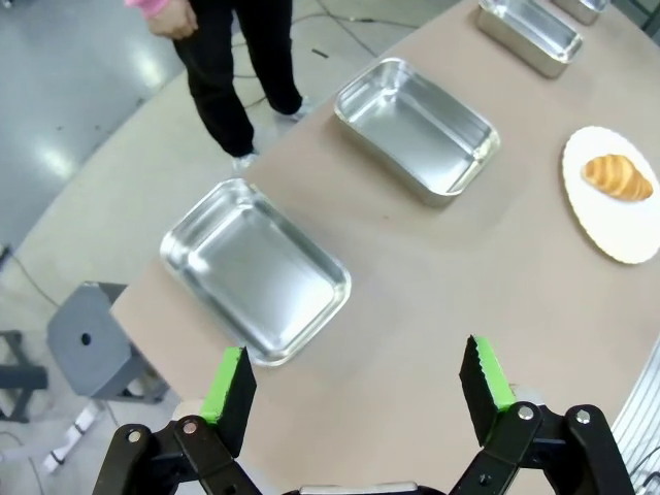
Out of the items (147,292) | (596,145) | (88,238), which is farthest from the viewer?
(88,238)

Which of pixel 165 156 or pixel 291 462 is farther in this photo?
pixel 165 156

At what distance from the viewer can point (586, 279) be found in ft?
1.379

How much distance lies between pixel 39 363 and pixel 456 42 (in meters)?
1.858

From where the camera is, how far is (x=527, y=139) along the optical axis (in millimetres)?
472

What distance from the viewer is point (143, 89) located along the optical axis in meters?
1.584

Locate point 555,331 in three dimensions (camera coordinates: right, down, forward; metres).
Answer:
(0.283, 0.098, 0.404)

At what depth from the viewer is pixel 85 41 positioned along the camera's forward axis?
170.5 cm

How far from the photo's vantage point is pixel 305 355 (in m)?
0.400

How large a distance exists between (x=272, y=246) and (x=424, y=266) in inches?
6.96

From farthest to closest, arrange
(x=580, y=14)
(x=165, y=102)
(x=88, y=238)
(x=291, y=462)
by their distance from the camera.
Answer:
1. (x=165, y=102)
2. (x=88, y=238)
3. (x=580, y=14)
4. (x=291, y=462)

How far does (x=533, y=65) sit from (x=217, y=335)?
2.036 feet

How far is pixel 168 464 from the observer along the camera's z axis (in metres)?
0.087

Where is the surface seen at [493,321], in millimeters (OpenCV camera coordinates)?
(193, 80, 409)

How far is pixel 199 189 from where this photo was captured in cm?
144.8

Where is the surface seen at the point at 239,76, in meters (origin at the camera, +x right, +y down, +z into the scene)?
(-0.419, -0.818, 1.572)

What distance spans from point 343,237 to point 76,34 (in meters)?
2.538

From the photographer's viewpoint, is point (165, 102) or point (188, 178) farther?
point (165, 102)

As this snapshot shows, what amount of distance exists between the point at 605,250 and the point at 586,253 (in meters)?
0.031

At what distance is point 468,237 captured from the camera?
17.12 inches

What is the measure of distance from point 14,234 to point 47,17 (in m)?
1.834

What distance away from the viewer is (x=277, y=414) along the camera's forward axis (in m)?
0.383

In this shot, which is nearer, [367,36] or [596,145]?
[596,145]
